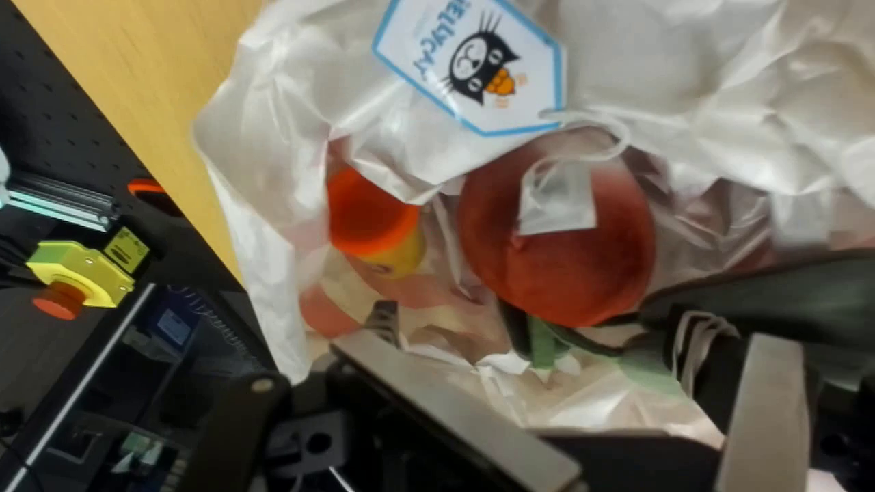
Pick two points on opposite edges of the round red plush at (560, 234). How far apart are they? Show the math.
True size ≈ 6.0 cm
Edge pixels: (478, 276), (643, 194)
Size in pixels = √((643 - 478)² + (276 - 194)²) = 184 px
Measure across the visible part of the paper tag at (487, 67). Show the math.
True size ≈ 4.3 cm
Edge pixels: (390, 67), (564, 67)
Size in pixels = 564 - 390 = 174 px
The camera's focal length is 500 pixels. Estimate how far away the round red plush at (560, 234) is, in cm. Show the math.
Depth = focal length × true size / size in pixels = 500 × 6.0 / 184 = 16.3 cm
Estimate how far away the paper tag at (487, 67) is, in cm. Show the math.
Depth = focal length × true size / size in pixels = 500 × 4.3 / 174 = 12.4 cm
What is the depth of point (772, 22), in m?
0.12
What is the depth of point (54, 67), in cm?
34.4
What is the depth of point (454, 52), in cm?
12.1
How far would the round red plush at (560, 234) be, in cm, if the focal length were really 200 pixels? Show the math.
Depth = focal length × true size / size in pixels = 200 × 6.0 / 184 = 6.5 cm
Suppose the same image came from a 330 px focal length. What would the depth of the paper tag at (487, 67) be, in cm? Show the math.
Depth = focal length × true size / size in pixels = 330 × 4.3 / 174 = 8.2 cm
